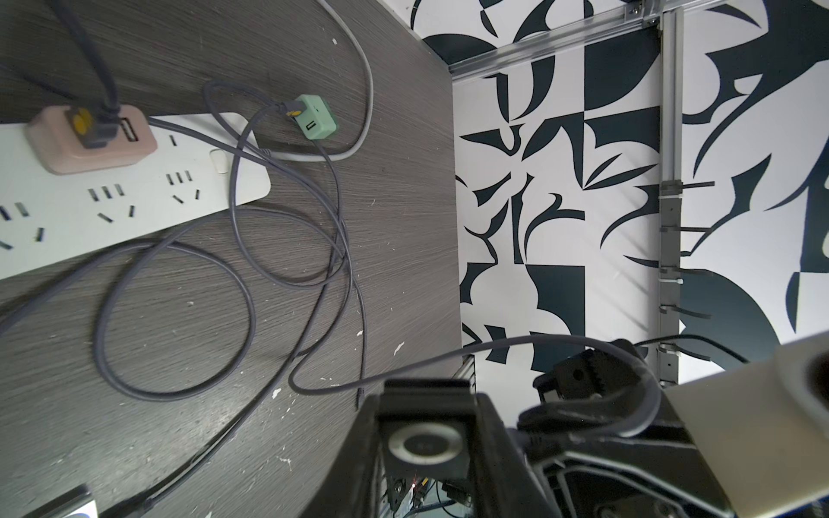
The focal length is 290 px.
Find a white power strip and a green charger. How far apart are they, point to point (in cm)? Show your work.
White power strip: pixel (156, 202), depth ~ 20.9 cm
Green charger: pixel (317, 123), depth ~ 32.7 cm
Gap across the image ~ 12.6 cm
Depth gap = 32.7 - 20.9 = 11.8 cm
Total distance = sqrt(gap across the image**2 + depth gap**2) = sqrt(12.6**2 + 11.8**2) = 17.3 cm
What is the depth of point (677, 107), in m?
0.557
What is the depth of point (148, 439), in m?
0.229
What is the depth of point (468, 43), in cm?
67.2
